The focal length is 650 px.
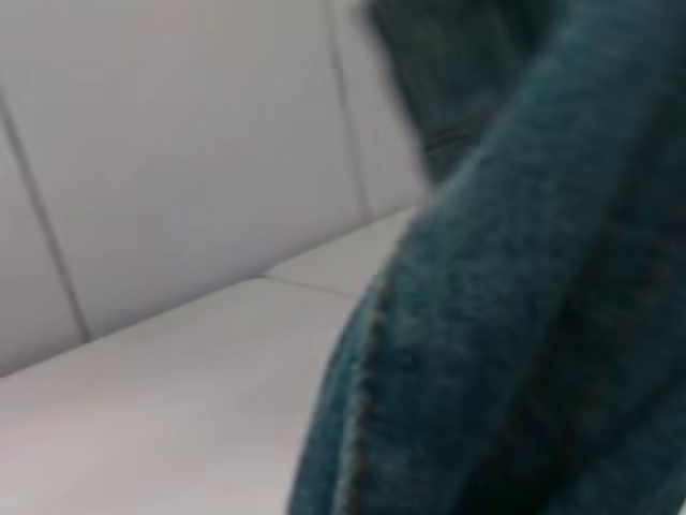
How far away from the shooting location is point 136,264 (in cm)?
63.6

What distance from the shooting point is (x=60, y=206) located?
22.85 inches

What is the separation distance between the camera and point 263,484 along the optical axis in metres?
0.356

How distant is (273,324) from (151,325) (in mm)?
138

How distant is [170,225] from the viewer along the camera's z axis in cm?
65.1

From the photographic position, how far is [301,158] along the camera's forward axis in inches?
29.08

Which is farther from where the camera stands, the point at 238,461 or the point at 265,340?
the point at 265,340

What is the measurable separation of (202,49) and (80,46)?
0.115m

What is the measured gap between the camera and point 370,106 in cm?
78.9

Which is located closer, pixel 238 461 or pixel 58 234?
pixel 238 461

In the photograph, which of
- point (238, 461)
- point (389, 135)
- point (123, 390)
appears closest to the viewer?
point (238, 461)

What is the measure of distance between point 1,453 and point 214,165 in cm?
33.5

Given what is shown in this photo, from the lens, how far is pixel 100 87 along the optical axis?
58.3 centimetres

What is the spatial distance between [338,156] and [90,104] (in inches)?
11.36

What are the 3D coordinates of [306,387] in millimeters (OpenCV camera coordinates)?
(-31, 91, 457)

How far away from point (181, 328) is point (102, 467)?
0.726 ft

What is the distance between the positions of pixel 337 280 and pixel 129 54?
0.292 m

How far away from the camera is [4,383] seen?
563 mm

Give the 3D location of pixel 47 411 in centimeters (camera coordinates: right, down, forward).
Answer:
(-22.7, 11.5, 49.3)

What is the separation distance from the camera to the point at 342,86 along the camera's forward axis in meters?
0.756

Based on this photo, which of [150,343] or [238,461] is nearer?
[238,461]

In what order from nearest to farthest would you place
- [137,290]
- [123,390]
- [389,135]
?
[123,390], [137,290], [389,135]

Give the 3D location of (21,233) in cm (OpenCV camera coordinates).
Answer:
(-28.2, -2.2, 56.4)
